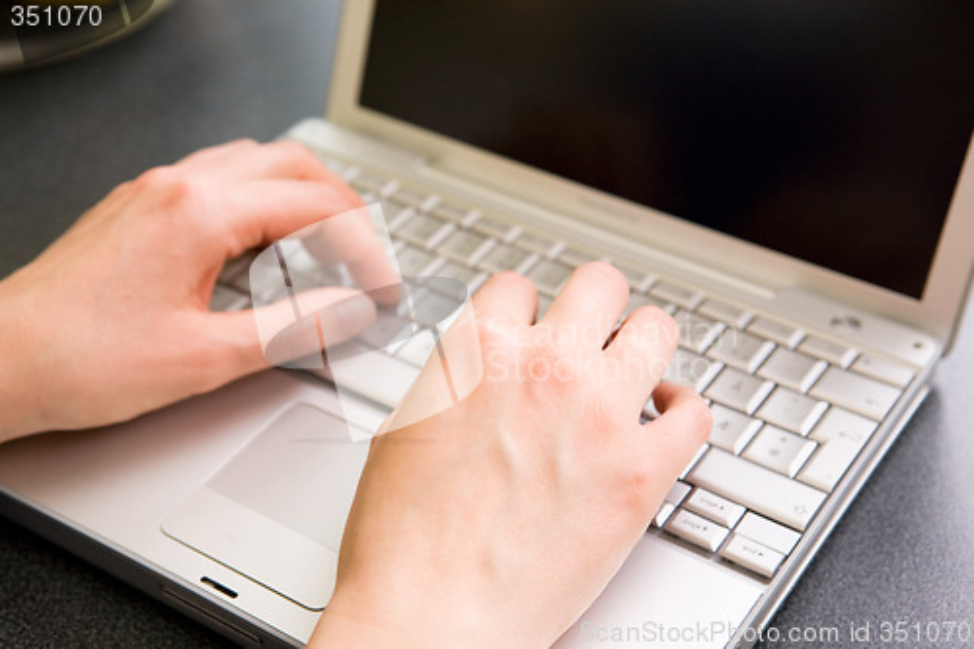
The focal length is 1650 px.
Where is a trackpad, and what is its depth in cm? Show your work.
Pixel: (279, 505)
Edge pixels: (230, 568), (345, 423)
Span in the image = √((345 - 230)² + (568 - 423)²) = 185 px
Actual span ≈ 5.8 cm
Depth = focal length · actual span / span in the image = 1650 · 5.8 / 185 = 51.7 cm
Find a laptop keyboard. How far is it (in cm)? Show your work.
Pixel: (719, 357)
Edge pixels: (228, 264), (848, 462)
Span in the image = √((848 - 228)² + (462 - 264)²) = 651 px
Actual span ≈ 21.9 cm
Depth = focal length · actual span / span in the image = 1650 · 21.9 / 651 = 55.5 cm
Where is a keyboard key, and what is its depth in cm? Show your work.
Pixel: (756, 488)
Edge pixels: (694, 466), (815, 511)
Span in the image = √((815 - 694)² + (511 - 466)²) = 129 px
Actual span ≈ 4.1 cm
Depth = focal length · actual span / span in the image = 1650 · 4.1 / 129 = 52.4 cm
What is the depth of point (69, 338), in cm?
52.9
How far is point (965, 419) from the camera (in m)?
0.58
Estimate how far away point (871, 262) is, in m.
0.58
